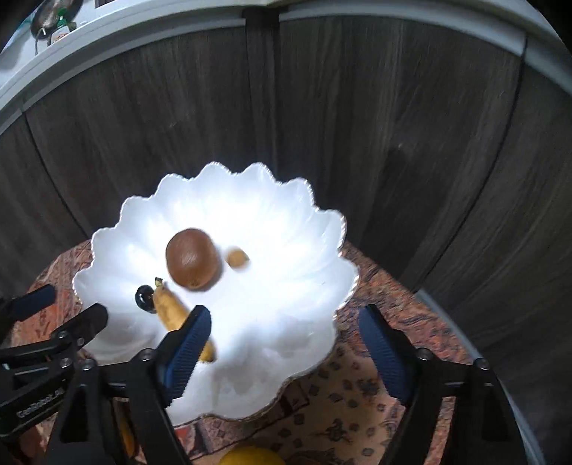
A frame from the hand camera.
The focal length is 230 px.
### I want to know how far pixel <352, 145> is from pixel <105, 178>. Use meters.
approx. 0.404m

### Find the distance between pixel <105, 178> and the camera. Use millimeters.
approx. 304mm

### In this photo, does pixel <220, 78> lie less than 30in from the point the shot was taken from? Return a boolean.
true

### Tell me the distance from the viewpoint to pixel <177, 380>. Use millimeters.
approx. 65mm

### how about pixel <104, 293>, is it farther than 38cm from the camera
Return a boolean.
false

